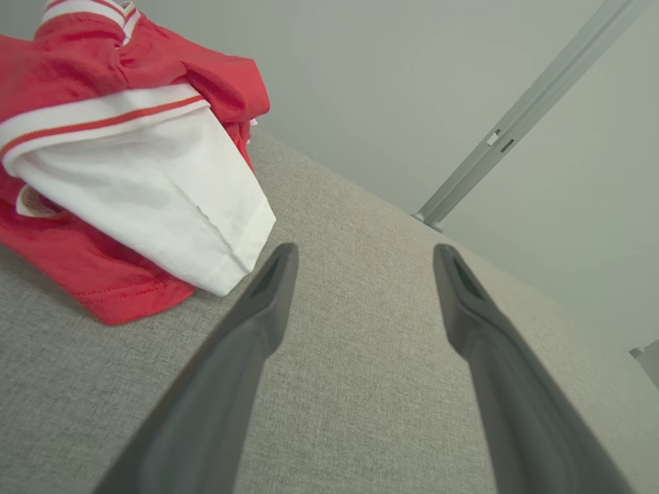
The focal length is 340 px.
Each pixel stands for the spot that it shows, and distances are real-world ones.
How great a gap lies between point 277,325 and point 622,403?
552 millimetres

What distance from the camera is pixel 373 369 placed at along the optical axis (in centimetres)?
23.9

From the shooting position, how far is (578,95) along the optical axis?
2.031ft

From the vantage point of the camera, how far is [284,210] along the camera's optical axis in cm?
31.1

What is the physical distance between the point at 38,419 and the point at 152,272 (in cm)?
8.0

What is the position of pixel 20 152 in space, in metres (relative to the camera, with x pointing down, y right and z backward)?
(-0.038, -0.125, -0.137)

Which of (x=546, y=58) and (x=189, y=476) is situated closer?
(x=189, y=476)

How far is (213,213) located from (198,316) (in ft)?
0.203

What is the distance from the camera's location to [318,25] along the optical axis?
23.20 inches

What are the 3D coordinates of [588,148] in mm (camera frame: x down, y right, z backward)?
(-219, 576, -685)

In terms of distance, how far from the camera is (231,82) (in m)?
0.238

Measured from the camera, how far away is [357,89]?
651 mm

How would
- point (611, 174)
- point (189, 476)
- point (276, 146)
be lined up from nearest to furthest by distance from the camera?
1. point (189, 476)
2. point (276, 146)
3. point (611, 174)

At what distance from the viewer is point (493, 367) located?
6.7 centimetres

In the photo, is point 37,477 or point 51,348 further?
point 51,348

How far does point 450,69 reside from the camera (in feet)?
2.011

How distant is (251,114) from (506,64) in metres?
0.570

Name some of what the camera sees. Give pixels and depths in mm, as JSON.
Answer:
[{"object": "garment", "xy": [88, 138], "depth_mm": 150}]
